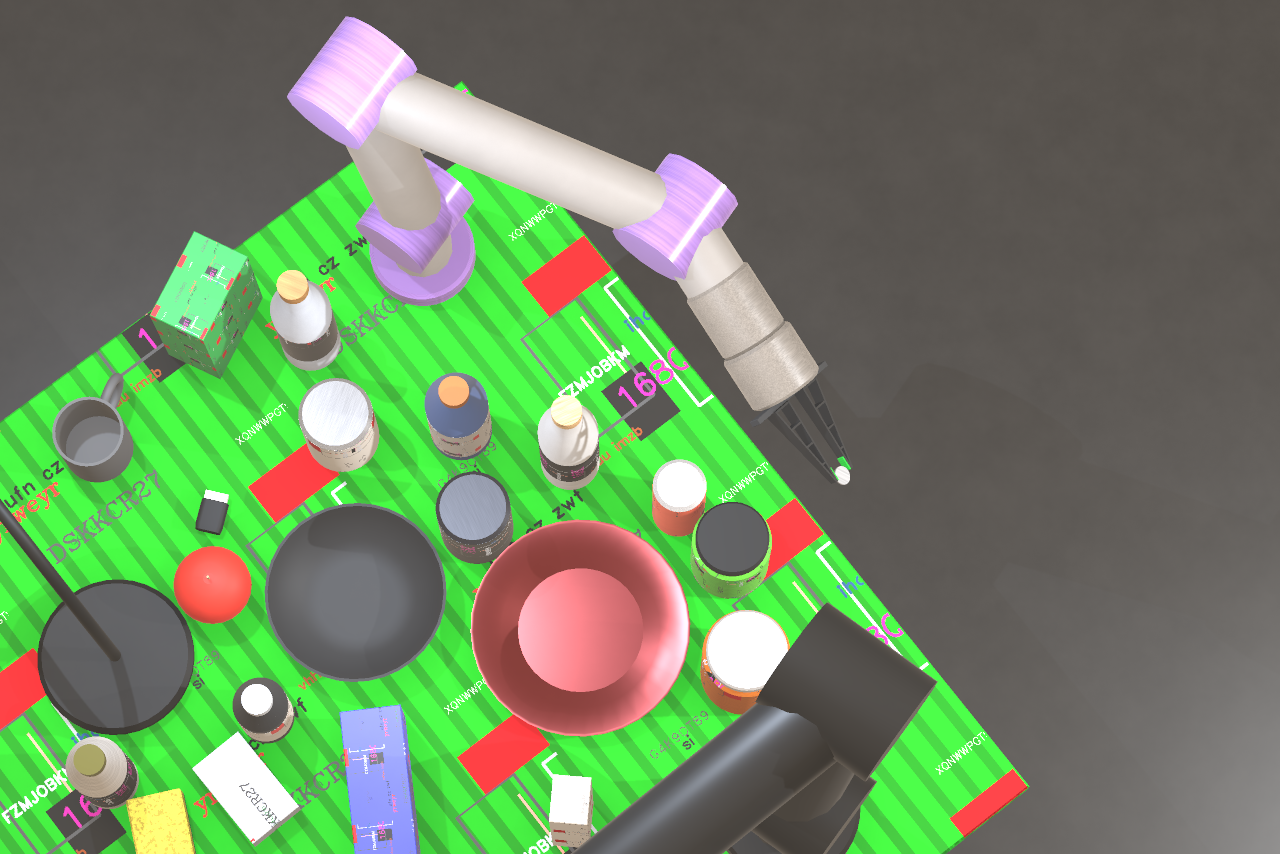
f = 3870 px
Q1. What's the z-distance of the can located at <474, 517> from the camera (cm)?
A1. approx. 382 cm

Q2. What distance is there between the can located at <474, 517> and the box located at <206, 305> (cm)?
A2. approx. 34 cm

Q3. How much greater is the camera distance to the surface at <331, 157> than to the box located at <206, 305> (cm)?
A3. approx. 85 cm

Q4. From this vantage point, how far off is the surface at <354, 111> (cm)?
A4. approx. 347 cm

